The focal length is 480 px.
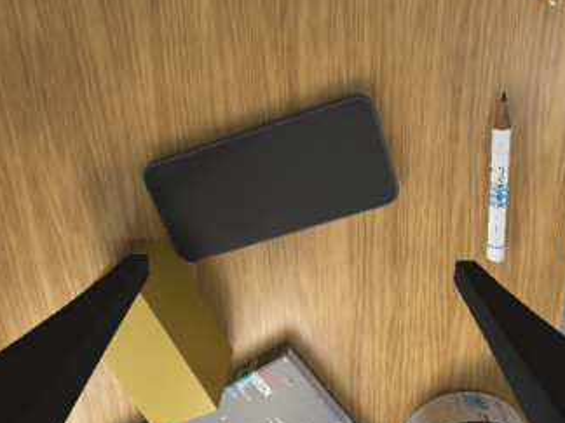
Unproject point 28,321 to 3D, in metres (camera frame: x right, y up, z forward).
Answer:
(-0.174, -0.075, 0.339)

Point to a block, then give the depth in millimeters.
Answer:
(170, 345), 271 millimeters

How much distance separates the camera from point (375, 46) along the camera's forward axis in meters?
0.25

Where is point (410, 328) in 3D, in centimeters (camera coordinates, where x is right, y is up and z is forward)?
(8.6, -7.7, 31.8)

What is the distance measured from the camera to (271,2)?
0.25 metres

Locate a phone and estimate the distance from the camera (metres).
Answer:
(274, 180), 0.276 metres

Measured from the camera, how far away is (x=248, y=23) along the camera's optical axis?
251 millimetres

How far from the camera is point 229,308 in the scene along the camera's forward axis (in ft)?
1.06

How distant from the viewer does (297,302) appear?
0.32 meters

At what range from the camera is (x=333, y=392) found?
1.128 ft

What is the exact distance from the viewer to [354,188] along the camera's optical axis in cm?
27.5

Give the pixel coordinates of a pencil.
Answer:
[499,183]

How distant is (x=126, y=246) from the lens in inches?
12.22
